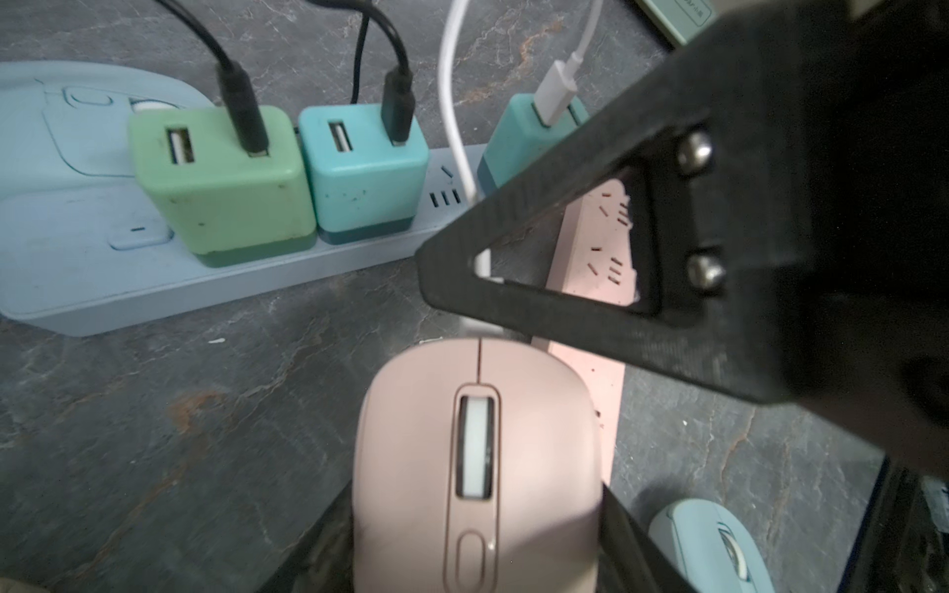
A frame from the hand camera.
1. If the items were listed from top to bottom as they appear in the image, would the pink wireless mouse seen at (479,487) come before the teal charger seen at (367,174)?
No.
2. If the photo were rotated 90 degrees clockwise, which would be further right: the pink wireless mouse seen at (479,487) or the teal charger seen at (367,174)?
The teal charger.
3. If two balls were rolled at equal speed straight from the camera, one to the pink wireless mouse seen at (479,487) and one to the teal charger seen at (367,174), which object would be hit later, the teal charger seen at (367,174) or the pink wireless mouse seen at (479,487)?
The teal charger.
